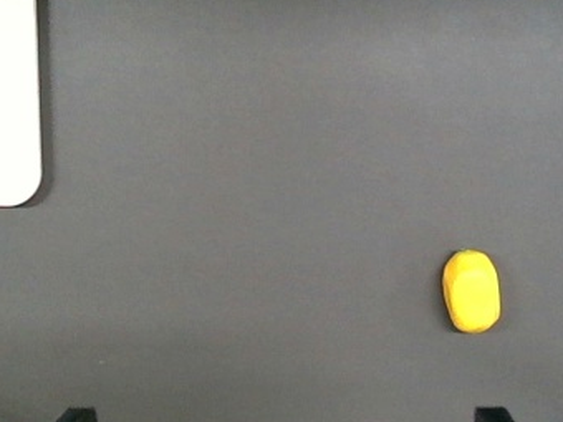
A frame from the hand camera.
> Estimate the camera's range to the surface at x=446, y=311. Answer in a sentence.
The range from the camera to the surface at x=446, y=311 is 0.631 m.
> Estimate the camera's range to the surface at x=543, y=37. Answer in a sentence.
The range from the camera to the surface at x=543, y=37 is 0.593 m.
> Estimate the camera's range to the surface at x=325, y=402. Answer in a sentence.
The range from the camera to the surface at x=325, y=402 is 0.653 m.
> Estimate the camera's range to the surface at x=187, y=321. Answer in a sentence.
The range from the camera to the surface at x=187, y=321 is 0.657 m.
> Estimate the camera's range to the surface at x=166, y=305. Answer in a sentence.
The range from the camera to the surface at x=166, y=305 is 0.658 m.
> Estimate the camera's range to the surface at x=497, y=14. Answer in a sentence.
The range from the camera to the surface at x=497, y=14 is 0.595 m.
